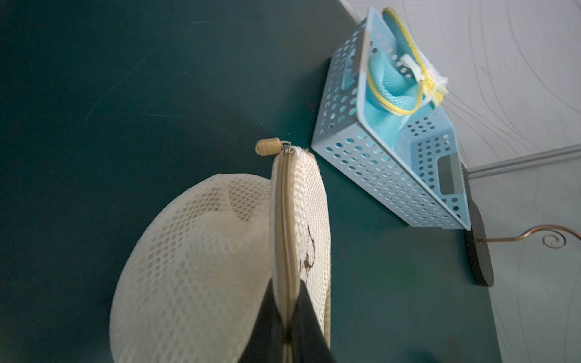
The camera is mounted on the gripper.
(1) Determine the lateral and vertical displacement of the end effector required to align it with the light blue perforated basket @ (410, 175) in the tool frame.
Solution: 148 mm to the right / 22 mm down
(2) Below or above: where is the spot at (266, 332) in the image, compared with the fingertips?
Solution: below
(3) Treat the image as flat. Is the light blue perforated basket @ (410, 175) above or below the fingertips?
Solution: above
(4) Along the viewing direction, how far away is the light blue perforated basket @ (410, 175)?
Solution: approximately 244 mm
